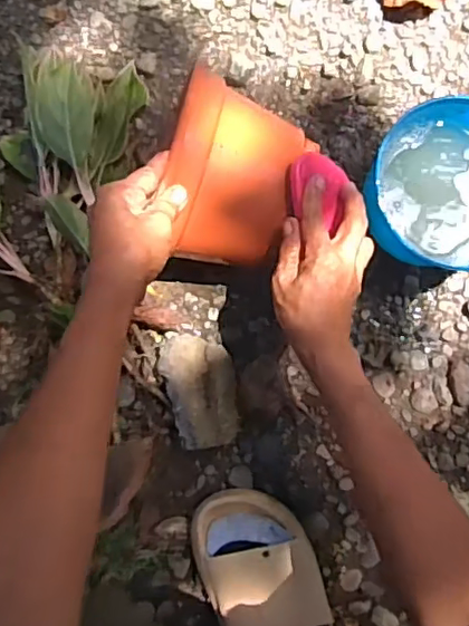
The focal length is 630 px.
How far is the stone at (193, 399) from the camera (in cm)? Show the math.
Edge pixels: (184, 332), (220, 447)
Actual size ≈ 12.3 cm
Apparent size = √((220 − 184)² + (447 − 332)²) = 121 px
Distance from the camera = focal length × actual size / apparent size = 630 × 12.3 / 121 = 64.0 cm
